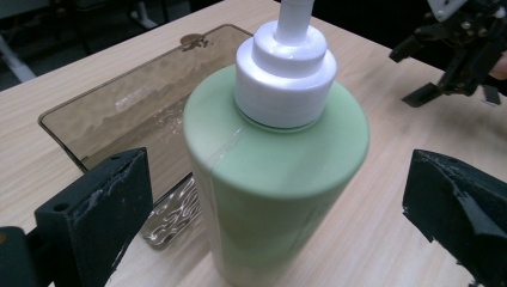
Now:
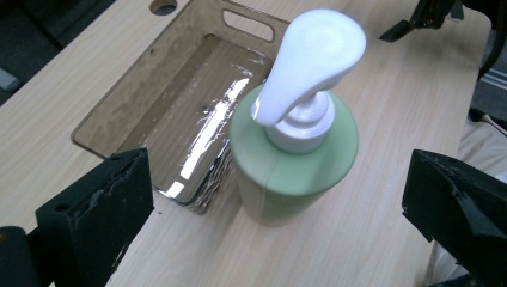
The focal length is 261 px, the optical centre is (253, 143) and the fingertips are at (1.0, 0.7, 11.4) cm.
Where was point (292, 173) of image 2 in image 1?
[259, 159]
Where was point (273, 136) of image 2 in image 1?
[238, 95]
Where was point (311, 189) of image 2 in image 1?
[285, 190]
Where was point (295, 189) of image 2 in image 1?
[259, 184]
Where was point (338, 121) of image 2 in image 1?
[343, 103]
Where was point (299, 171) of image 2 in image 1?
[271, 158]
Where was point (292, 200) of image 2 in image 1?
[253, 204]
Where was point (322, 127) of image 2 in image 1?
[314, 80]
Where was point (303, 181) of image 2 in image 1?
[274, 174]
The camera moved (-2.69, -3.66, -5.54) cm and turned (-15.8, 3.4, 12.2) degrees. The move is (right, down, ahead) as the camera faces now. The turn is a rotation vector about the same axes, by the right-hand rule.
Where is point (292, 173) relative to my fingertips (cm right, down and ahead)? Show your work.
Same point in image 1: (259, 159)
Lens distortion: small
With the camera's turn undone = (259, 159) rotated by (15.8, -3.4, -12.2) degrees = (239, 87)
Disparity in y = 87 - 173 = -86 px
Pixels from centre = 87 - 143 = -56 px
Depth = (focal length * move down - pixels from centre * move ahead) / disparity = (261 * (-3.66) - (-56) * (-5.54)) / (-86) = (-955.26 - 310.24) / (-86) = -1265.5 / (-86) = 14.7 cm
Right of the camera = (x - centre x) * depth / focal length = (292 - 253) * 14.7 / 261 = 2.2 cm
Down from the camera = (y - centre y) * depth / focal length = (173 - 143) * 14.7 / 261 = 1.7 cm
From the fingertips = (right, down, depth) - fingertips = (2.2, 1.7, 14.7) - (1.0, 0.7, 11.4) = (1.2, 1.0, 3.3) cm
Between the fingers? no
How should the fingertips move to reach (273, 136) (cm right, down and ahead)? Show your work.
Same point in image 1: (238, 95)
Lens distortion: small
With the camera's turn undone = (238, 95) rotated by (15.8, -3.4, -12.2) degrees = (201, 21)
Disparity in y = 21 - 136 = -115 px
Pixels from centre = 21 - 143 = -122 px
Depth = (focal length * move down - pixels from centre * move ahead) / disparity = (261 * (-3.66) - (-122) * (-5.54)) / (-115) = (-955.26 - 675.88) / (-115) = -1631.14 / (-115) = 14.2 cm
Right of the camera = (x - centre x) * depth / focal length = (273 - 253) * 14.2 / 261 = 1.1 cm
Down from the camera = (y - centre y) * depth / focal length = (136 - 143) * 14.2 / 261 = -0.4 cm
From the fingertips = (right, down, depth) - fingertips = (1.1, -0.4, 14.2) - (1.0, 0.7, 11.4) = (0.1, -1.1, 2.8) cm
Between the fingers? no
